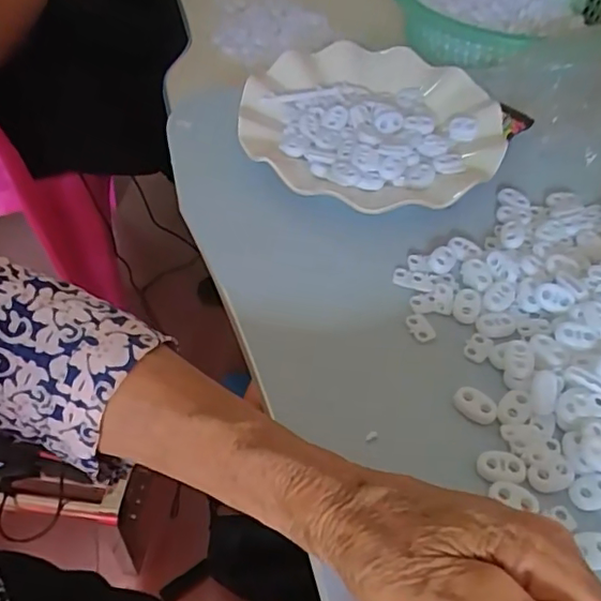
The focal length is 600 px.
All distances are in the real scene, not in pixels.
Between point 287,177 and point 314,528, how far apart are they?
22.7cm

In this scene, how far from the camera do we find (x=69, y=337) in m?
0.280

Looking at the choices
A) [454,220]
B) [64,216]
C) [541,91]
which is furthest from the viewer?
[64,216]

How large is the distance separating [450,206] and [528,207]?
0.199 feet

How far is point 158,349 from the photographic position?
28.3 cm

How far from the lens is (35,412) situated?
27.8 cm

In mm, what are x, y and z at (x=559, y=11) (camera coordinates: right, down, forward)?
(283, -316, 661)

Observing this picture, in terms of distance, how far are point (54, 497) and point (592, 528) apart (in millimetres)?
699

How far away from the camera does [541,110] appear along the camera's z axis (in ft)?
1.501

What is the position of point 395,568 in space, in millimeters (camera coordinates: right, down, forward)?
(31, 87, 197)

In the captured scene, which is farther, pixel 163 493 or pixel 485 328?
pixel 163 493

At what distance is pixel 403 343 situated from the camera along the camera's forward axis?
33.7 centimetres

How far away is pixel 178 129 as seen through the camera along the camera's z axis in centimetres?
45.2

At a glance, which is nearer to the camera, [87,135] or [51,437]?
[51,437]

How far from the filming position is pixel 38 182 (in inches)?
33.48

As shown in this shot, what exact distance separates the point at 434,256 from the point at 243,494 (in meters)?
0.189

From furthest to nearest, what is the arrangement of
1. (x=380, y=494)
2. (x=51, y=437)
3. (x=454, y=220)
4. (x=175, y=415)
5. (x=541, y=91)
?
(x=541, y=91) > (x=454, y=220) > (x=51, y=437) > (x=175, y=415) > (x=380, y=494)

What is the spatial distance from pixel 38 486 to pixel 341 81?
0.644 meters

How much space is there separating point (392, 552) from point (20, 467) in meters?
0.707

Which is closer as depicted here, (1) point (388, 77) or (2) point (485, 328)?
(2) point (485, 328)

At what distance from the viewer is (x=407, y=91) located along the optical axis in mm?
468

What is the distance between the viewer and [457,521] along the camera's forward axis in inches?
7.87

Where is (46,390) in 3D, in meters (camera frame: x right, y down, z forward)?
(-0.115, 0.041, 0.274)
